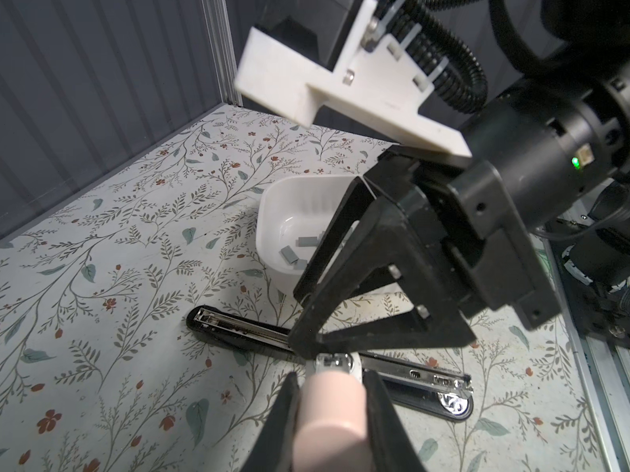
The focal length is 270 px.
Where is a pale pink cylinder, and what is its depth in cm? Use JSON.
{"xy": [330, 444], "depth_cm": 6.7}
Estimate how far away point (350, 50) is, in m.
0.09
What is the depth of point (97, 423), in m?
0.23
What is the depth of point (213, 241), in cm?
37.6
